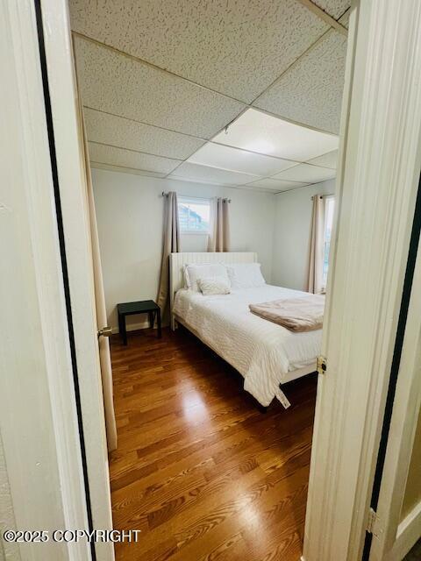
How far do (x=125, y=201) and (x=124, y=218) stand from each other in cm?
25

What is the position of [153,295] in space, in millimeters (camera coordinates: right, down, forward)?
(-915, 245, 3508)

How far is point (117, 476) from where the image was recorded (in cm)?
129

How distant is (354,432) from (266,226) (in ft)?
13.0

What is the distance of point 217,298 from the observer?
2832 millimetres

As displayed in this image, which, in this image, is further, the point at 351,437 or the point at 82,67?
the point at 82,67

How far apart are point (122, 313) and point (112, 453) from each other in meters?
1.70

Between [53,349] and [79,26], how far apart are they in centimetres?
141

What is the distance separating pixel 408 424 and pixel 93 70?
2.17 m

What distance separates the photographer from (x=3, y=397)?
356 millimetres

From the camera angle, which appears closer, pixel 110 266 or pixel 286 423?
pixel 286 423

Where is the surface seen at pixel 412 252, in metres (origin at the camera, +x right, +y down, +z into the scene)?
(0.63, -0.09, 0.68)

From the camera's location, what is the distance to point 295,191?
12.9ft

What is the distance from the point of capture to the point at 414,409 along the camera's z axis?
76 centimetres

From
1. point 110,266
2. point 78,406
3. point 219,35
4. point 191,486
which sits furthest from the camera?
point 110,266

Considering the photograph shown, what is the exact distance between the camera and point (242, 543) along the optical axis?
3.30 feet

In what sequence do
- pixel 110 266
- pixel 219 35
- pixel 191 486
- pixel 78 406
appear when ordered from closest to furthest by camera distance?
pixel 78 406 < pixel 219 35 < pixel 191 486 < pixel 110 266

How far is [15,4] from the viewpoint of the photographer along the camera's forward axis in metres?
0.33

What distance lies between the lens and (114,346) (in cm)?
289

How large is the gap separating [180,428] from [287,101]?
2.43 m

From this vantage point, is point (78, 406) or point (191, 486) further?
point (191, 486)

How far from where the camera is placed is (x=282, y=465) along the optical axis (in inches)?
53.4

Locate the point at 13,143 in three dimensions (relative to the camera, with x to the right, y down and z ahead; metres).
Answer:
(-0.30, -0.21, 0.33)
